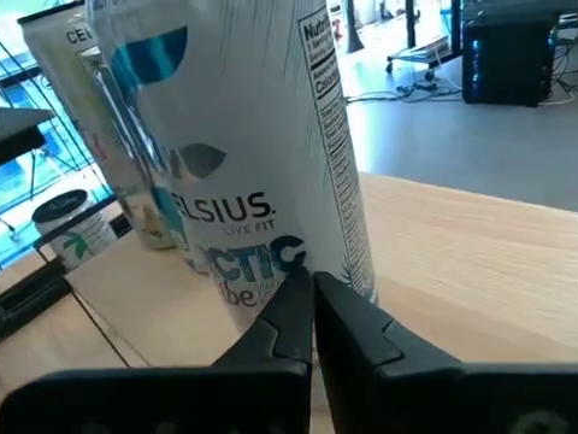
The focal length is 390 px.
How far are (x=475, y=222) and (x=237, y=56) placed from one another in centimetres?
18.8

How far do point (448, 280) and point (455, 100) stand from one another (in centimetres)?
286.7

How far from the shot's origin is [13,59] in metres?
2.852

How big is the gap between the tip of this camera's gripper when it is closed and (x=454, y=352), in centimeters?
8.8

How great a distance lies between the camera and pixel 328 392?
0.086 metres

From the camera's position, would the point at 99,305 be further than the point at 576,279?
Yes

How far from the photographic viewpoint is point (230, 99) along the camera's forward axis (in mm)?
82

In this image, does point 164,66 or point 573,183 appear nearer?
point 164,66

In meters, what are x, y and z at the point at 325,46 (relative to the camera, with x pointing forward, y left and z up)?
(0.089, -0.008, 0.039)

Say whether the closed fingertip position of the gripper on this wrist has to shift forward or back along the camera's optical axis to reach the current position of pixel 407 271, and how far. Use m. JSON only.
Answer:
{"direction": "forward", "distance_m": 0.095}

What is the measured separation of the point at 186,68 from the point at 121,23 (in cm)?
1.6

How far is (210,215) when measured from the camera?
10.1cm

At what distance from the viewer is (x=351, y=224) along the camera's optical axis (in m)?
0.116

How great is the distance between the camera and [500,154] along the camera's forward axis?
204.4 cm

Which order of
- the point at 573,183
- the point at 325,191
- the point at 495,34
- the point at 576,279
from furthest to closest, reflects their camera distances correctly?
the point at 495,34 > the point at 573,183 > the point at 576,279 > the point at 325,191

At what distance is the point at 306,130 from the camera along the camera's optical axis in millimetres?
93

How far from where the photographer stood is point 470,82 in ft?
8.508

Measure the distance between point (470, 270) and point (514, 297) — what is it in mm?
24

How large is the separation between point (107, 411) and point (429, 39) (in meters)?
4.008

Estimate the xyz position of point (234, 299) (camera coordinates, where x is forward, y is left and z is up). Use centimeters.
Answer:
(12.0, 1.7, -2.5)

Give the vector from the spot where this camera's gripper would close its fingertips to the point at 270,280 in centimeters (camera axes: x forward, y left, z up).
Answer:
(0.1, 1.4, 0.0)

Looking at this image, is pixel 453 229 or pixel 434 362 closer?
pixel 434 362

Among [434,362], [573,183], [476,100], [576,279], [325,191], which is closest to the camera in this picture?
[434,362]

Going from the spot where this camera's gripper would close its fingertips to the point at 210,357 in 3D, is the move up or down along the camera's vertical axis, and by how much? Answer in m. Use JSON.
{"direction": "down", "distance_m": 0.051}

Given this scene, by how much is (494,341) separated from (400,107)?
115.02 inches

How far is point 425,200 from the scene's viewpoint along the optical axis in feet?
0.820

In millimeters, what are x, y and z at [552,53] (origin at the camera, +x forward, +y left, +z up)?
(2217, -1495, 928)
